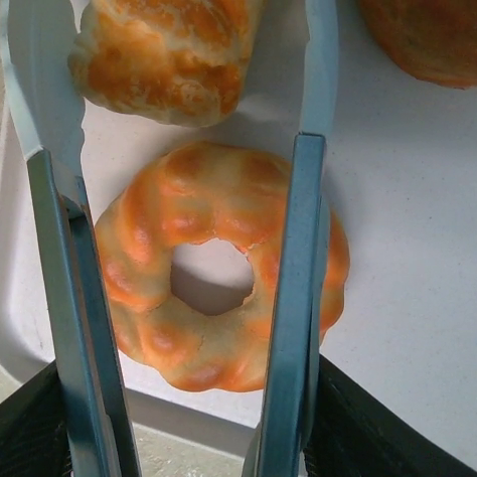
Going by the image alone, is the striped croissant on the right or the left of the dark-brown bun?
Answer: left
In image coordinates, is the striped croissant located right or left of the pale tray near (425, 252)?
Answer: left
With the dark-brown bun as the fixed target, is the pale tray near (425, 252) moved down or up in the image?
Answer: up
Considering only the vertical axis of the image, is the pale tray near (425, 252) down or up from the striped croissant?
Answer: down
